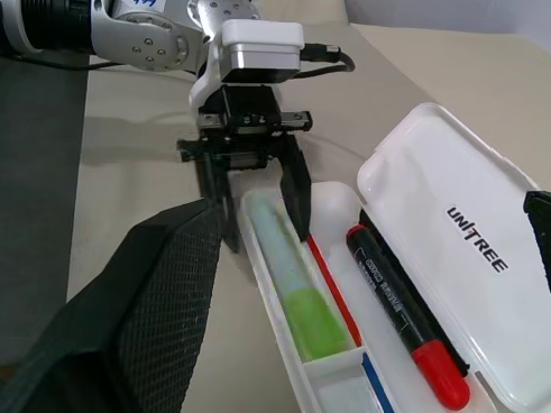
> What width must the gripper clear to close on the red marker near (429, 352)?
0.018 m
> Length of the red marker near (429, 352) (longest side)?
0.129 m
